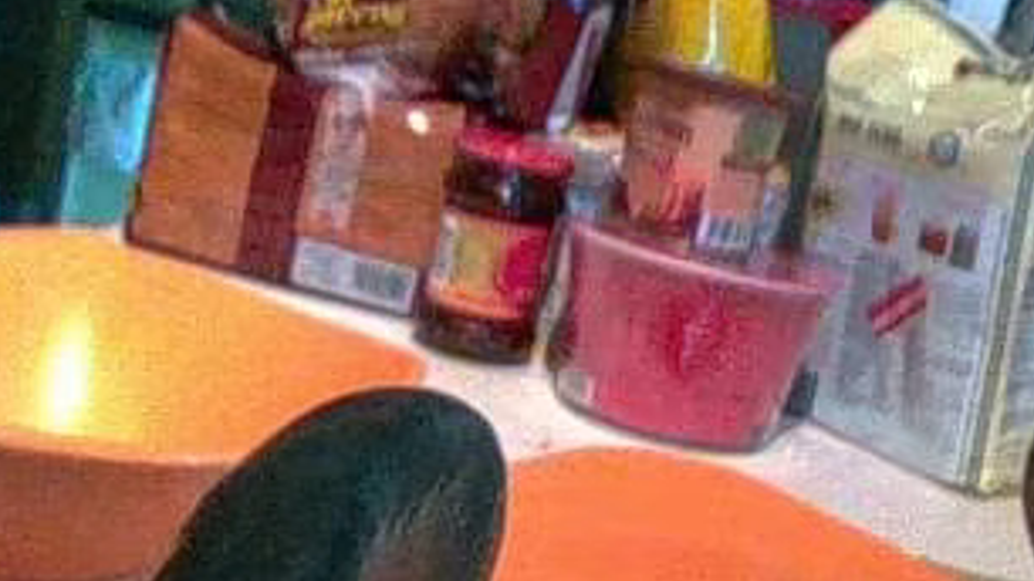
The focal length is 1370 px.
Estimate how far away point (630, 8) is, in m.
0.695
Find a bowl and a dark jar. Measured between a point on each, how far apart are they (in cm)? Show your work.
Bowl: at (680, 349), depth ≈ 58.6 cm
Dark jar: at (478, 302), depth ≈ 64.1 cm
Gap across the image ≈ 9.7 cm
Depth gap = 64.1 - 58.6 = 5.5 cm
Distance = sqrt(gap across the image^2 + depth gap^2) = sqrt(9.7^2 + 5.5^2) = 11.2 cm
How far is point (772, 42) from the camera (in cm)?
71.1
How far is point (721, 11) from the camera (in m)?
0.687
